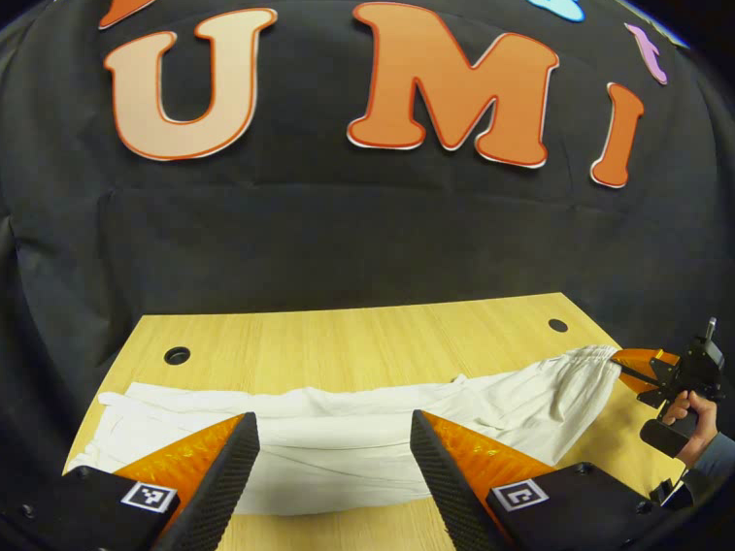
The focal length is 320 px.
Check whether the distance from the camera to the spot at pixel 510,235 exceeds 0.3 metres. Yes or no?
Yes
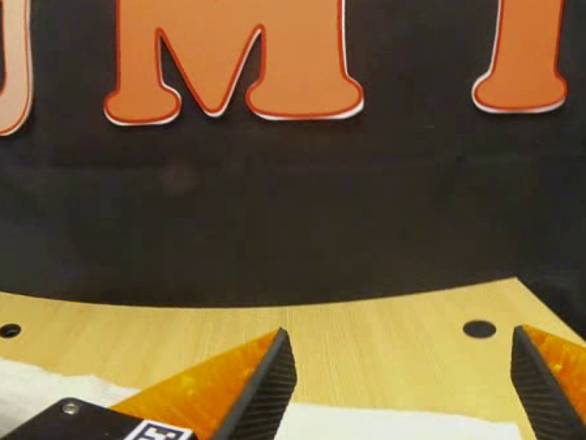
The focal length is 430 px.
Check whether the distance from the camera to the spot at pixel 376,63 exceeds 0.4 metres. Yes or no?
Yes
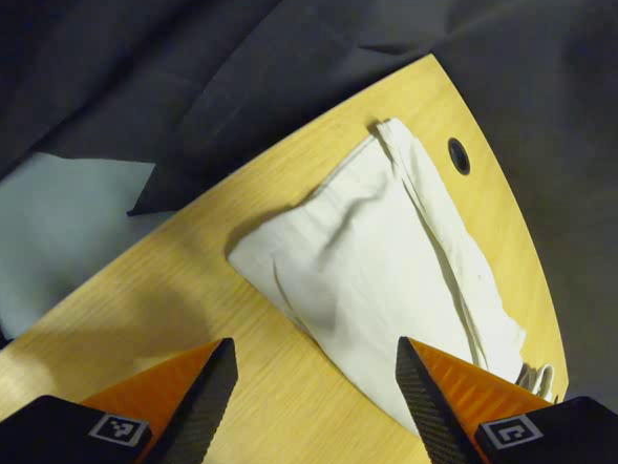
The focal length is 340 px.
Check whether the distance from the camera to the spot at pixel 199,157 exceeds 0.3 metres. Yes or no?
Yes
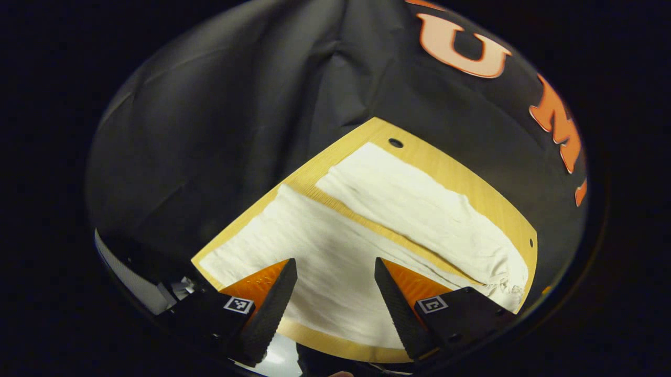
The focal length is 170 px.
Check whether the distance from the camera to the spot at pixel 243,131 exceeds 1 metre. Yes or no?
No
